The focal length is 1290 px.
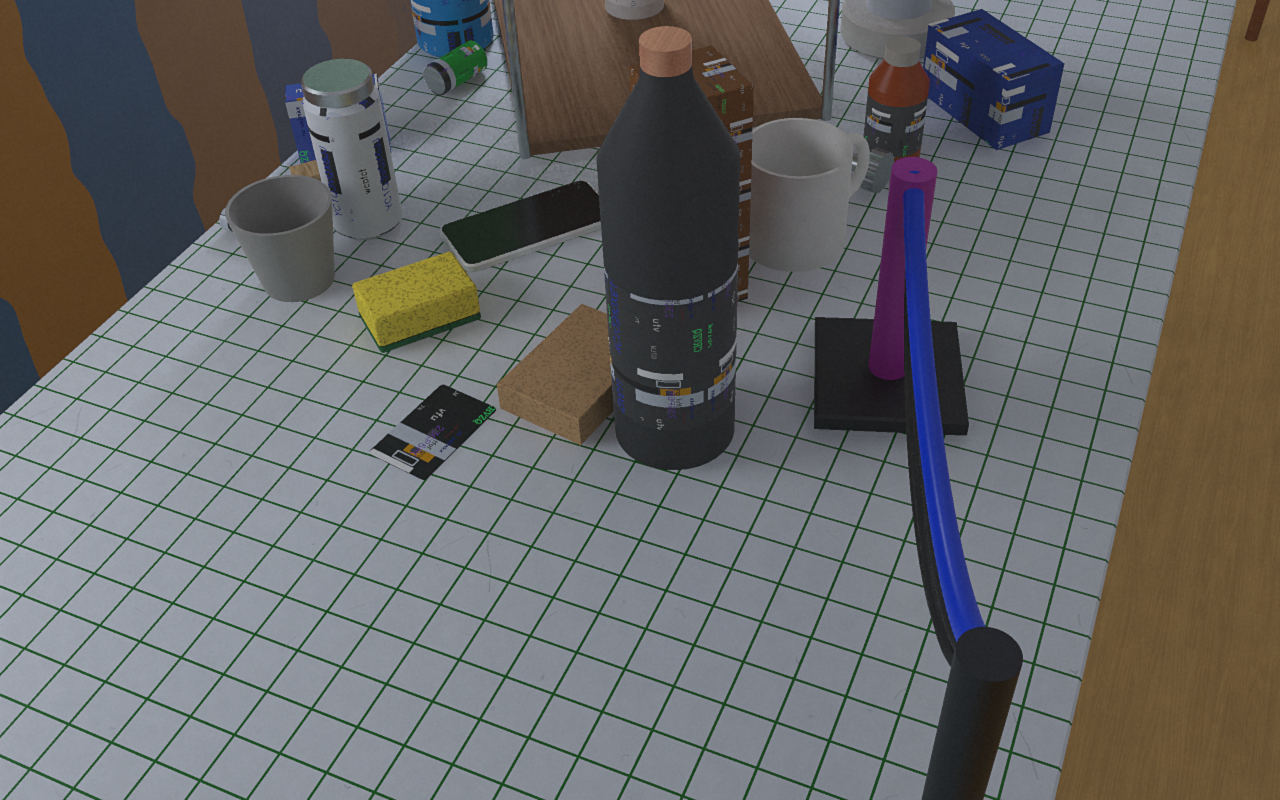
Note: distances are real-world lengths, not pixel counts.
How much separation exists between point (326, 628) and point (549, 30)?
77.3 centimetres

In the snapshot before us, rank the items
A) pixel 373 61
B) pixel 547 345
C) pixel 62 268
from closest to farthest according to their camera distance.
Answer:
pixel 547 345, pixel 62 268, pixel 373 61

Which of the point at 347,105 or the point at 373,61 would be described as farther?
the point at 373,61

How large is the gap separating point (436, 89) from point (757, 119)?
32.8 centimetres

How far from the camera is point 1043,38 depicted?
1.346m

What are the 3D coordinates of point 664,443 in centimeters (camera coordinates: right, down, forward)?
(1.7, 3.0, 89.9)

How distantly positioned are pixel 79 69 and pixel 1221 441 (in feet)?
5.619

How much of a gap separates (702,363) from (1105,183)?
0.509m

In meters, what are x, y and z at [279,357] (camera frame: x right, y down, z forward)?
(-0.285, -0.034, 1.021)

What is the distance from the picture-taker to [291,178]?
1069 millimetres

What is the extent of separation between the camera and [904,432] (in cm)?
93.2

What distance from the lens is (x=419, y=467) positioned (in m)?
0.927

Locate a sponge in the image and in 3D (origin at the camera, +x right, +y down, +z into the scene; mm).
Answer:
(416, 301), at (-175, -77, 1011)

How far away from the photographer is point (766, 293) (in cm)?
105.7

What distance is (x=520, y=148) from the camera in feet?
3.965

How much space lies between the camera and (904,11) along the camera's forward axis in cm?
130.8

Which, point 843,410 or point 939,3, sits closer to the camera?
point 843,410

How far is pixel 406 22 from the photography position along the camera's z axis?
6.167ft
